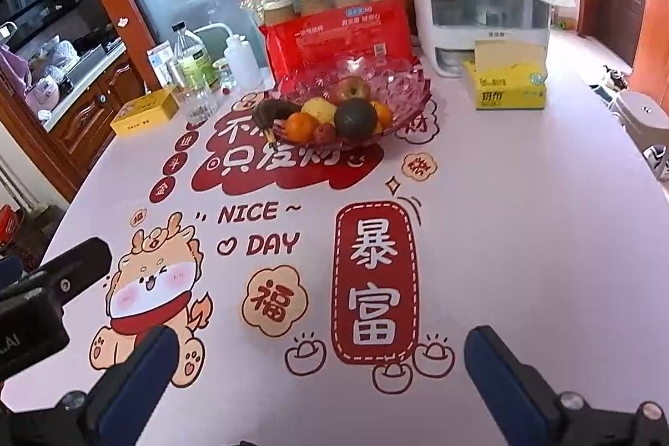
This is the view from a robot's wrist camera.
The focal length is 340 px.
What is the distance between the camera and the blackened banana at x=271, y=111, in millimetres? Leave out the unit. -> 467
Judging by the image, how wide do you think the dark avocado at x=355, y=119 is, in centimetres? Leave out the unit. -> 5.4
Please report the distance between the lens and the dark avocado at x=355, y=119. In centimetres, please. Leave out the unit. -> 40.2
